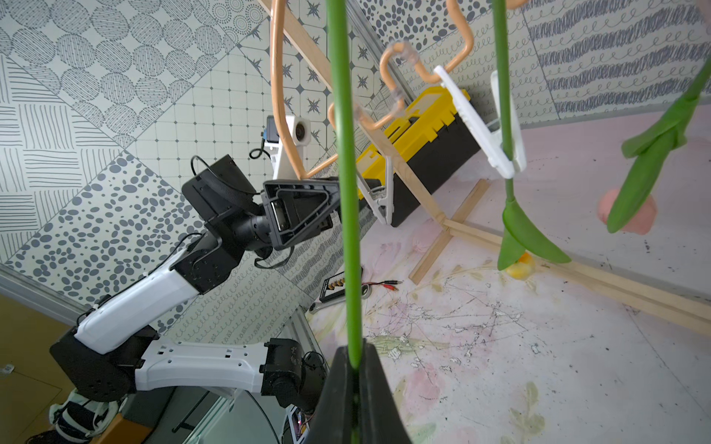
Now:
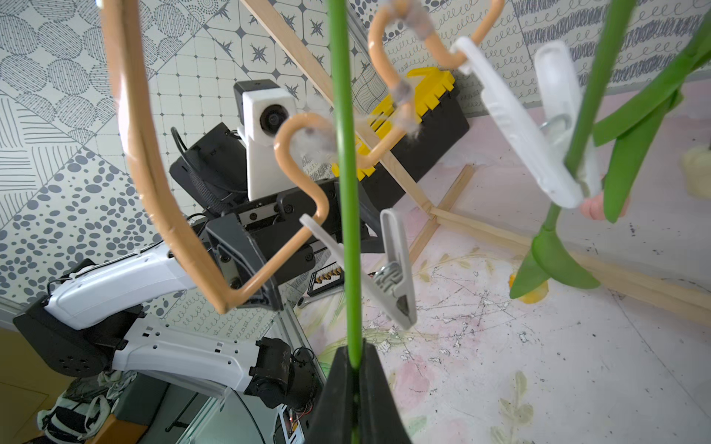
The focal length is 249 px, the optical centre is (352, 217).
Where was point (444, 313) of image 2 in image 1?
[456, 322]
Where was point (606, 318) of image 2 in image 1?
[620, 332]
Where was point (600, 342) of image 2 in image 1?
[613, 356]
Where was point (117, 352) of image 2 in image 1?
moved
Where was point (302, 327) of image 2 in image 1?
[313, 332]
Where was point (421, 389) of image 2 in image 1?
[431, 397]
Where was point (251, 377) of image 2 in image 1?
[262, 375]
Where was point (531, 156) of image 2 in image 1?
moved
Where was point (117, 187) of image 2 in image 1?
[151, 188]
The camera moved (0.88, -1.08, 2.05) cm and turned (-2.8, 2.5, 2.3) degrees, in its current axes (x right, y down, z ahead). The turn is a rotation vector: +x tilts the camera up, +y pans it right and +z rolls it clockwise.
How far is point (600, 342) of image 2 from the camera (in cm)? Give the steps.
Match in image 1: (613, 356)
Lens distortion: small, but non-square pixels can throw off triangulation
Estimated depth: about 27.9 cm
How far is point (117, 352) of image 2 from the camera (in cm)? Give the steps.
Match in image 1: it moved, so can't triangulate
Estimated depth: about 35.7 cm
